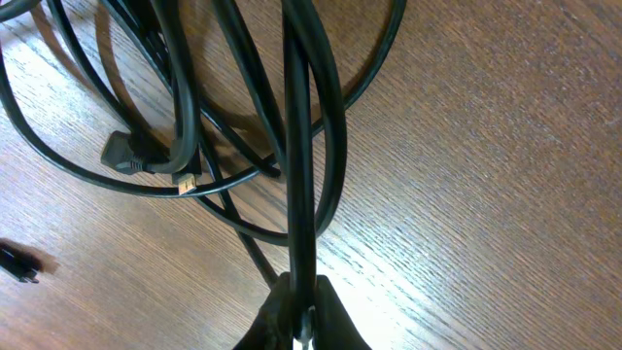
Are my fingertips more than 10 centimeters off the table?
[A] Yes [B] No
[B]
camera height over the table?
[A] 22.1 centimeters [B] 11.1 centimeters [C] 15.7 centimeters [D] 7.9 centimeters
[C]
